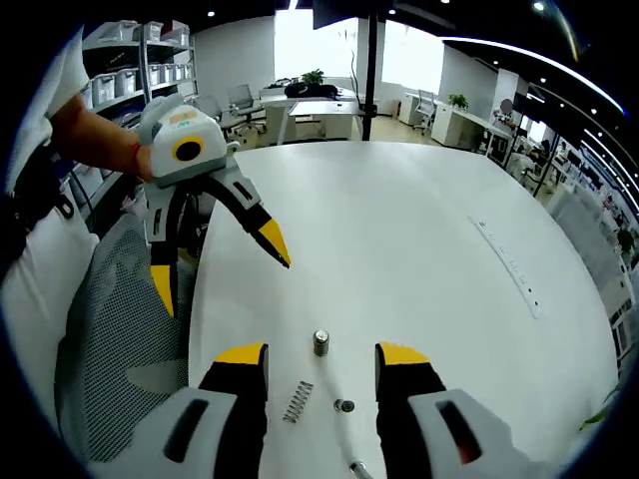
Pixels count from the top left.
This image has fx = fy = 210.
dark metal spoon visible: No.
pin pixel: <321, 341>
